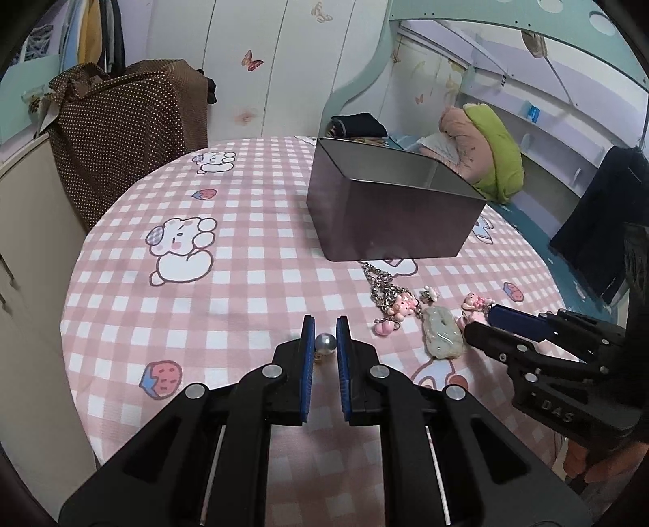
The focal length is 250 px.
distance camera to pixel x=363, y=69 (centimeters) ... 122.3
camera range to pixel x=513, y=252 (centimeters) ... 26.5
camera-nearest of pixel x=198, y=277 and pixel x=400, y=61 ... pixel x=198, y=277
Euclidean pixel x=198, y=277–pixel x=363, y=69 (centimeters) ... 166.1
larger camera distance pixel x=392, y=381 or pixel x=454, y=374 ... pixel x=454, y=374
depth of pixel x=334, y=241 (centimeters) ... 17.9
